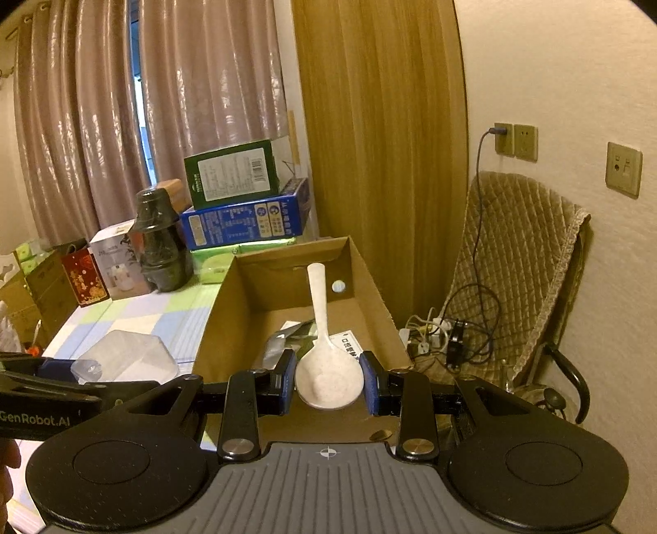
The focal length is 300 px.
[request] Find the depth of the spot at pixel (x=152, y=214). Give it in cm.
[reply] 60.0 centimeters.
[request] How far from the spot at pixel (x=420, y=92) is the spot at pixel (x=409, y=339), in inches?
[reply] 28.7 inches.
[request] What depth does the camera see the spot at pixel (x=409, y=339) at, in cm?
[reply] 87.6 centimeters.
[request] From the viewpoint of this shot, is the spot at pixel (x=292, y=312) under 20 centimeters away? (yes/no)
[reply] No.
